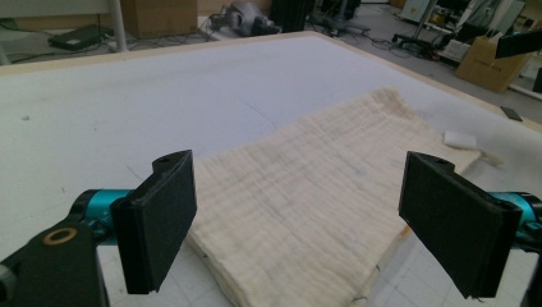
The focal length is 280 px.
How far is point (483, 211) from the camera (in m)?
0.06
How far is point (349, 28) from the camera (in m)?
3.41
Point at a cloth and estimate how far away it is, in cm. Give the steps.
Position in the image: (320, 197)
Endpoints: (258, 141), (385, 253)
Span in the image = √((385 − 258)² + (253 − 141)²) = 169 px
Actual span ≈ 13.3 cm
Depth = focal length × actual span / span in the image = 280 × 13.3 / 169 = 22.0 cm
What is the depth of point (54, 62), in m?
0.34
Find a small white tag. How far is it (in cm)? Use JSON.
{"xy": [460, 138], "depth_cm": 30.1}
